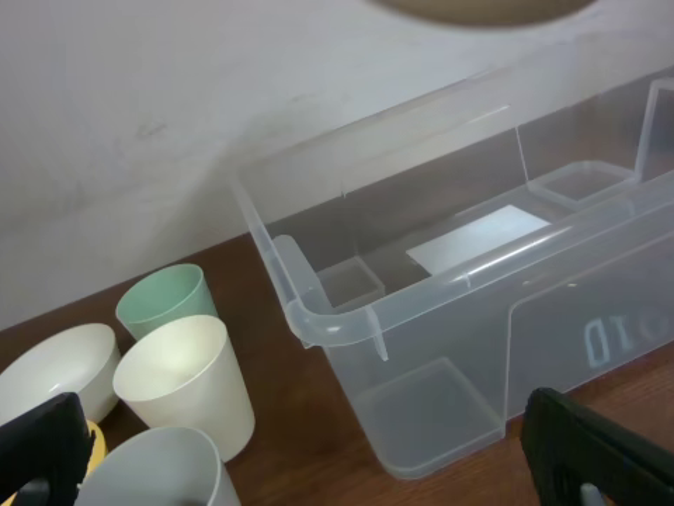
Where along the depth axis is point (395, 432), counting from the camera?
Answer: 23.8 cm.
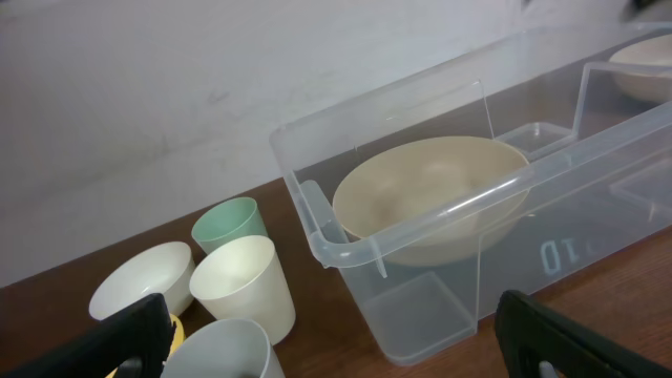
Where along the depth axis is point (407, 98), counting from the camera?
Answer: 42.2 cm.
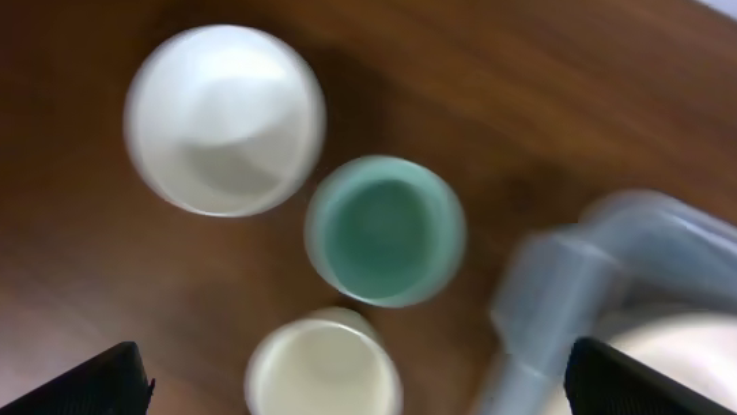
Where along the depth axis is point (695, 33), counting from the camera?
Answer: 31.4 cm.
